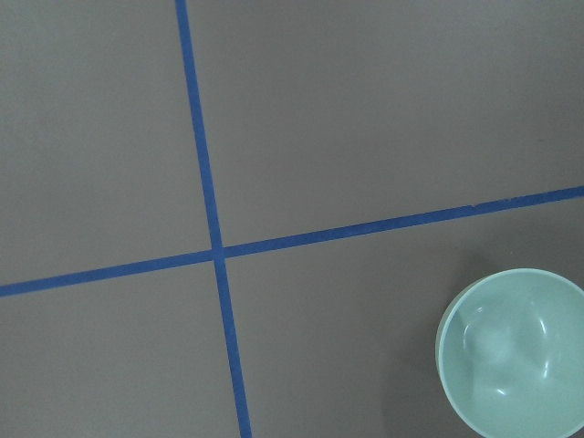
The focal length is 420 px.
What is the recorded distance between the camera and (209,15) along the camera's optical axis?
391mm

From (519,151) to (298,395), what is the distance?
0.297 meters

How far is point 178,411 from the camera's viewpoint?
37.5cm

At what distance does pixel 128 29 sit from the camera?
0.390 meters

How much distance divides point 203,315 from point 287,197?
13.0cm

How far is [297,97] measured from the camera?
0.388 metres

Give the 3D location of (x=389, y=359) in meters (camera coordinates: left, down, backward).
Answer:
(-0.086, 0.123, -0.378)

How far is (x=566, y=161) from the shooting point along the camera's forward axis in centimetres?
38.6

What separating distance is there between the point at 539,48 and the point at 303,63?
219 millimetres

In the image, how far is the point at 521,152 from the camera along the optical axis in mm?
386

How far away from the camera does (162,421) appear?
375 mm

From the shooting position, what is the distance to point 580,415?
329 mm

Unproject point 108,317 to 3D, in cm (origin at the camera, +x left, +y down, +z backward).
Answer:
(16.4, 8.5, -37.9)

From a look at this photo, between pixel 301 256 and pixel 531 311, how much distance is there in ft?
0.668

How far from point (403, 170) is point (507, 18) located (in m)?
0.172

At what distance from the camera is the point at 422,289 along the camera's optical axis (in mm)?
381

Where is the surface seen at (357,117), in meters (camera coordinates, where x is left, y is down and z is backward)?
(-0.059, -0.095, -0.387)

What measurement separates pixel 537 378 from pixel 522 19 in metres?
0.322
